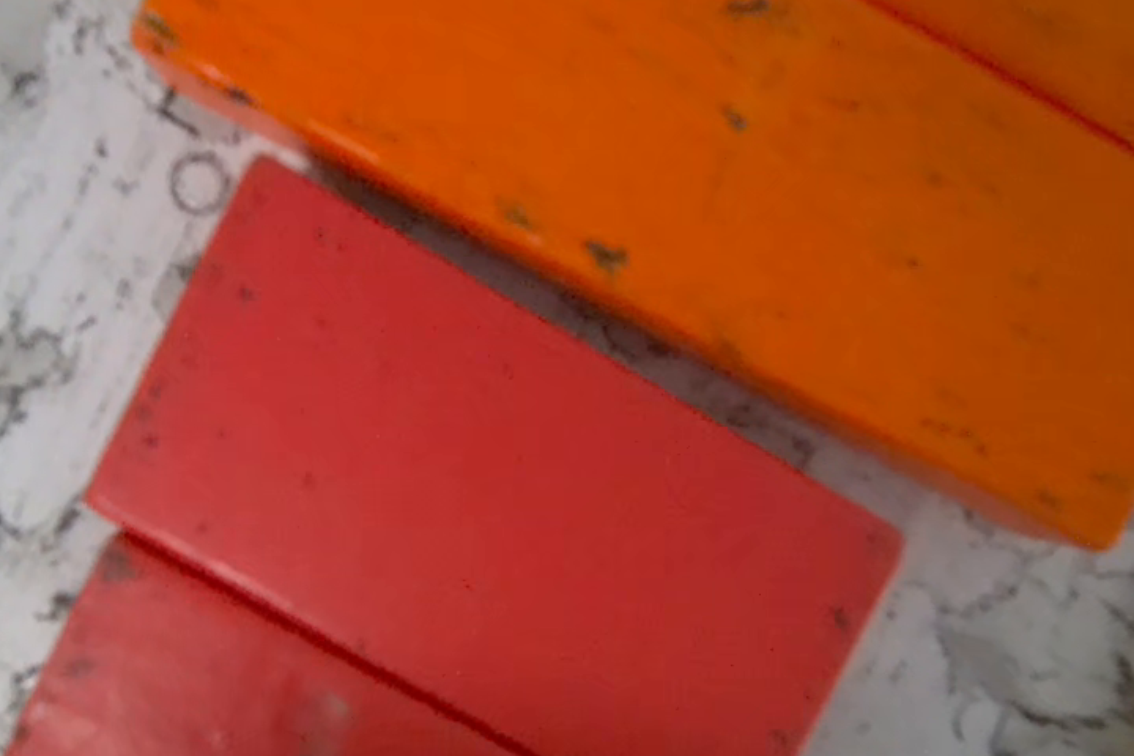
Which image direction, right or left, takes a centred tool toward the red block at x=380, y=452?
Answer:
left
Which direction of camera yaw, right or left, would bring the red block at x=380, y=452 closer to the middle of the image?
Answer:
left
